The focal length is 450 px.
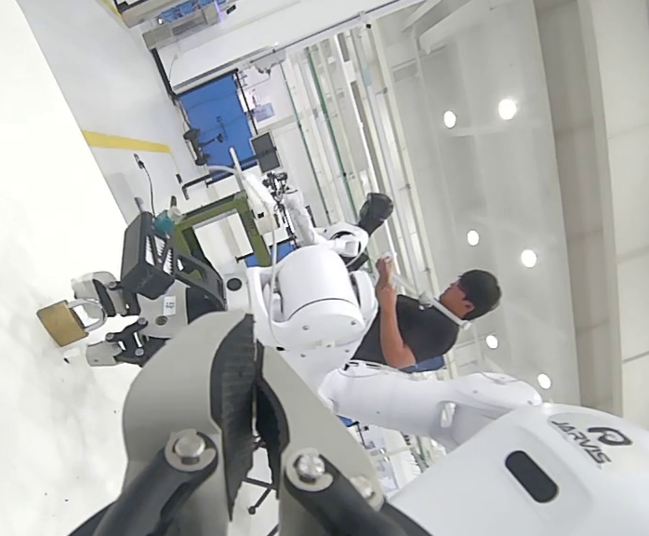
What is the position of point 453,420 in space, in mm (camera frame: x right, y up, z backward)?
(190, -221, -650)

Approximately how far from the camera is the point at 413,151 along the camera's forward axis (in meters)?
5.998

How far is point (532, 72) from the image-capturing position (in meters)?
4.349

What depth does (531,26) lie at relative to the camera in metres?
4.221

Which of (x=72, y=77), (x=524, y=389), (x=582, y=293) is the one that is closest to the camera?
(x=524, y=389)

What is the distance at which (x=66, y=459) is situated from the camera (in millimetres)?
356

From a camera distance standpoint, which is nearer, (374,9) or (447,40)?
(374,9)

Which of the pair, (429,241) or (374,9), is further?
(429,241)

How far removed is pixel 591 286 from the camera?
14.300ft

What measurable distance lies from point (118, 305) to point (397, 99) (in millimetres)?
5951

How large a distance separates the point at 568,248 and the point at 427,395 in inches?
172.88

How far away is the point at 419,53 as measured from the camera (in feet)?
19.078

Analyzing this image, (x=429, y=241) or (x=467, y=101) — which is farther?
(x=429, y=241)

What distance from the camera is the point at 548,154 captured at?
4.418 m

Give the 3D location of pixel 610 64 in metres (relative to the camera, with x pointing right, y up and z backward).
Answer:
(1.971, 1.390, -3.517)

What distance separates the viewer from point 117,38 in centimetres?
441.9

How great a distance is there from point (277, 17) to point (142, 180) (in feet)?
7.461

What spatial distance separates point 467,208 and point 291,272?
567.1 cm

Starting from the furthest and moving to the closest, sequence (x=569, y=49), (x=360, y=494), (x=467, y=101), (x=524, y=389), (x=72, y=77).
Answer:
(x=467, y=101) > (x=569, y=49) > (x=72, y=77) > (x=524, y=389) > (x=360, y=494)

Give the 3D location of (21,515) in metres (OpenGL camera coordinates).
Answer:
(-0.225, -0.181, -0.275)

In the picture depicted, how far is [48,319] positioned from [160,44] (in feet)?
18.314

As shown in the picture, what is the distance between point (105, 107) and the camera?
3.235 m

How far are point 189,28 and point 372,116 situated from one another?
7.694ft
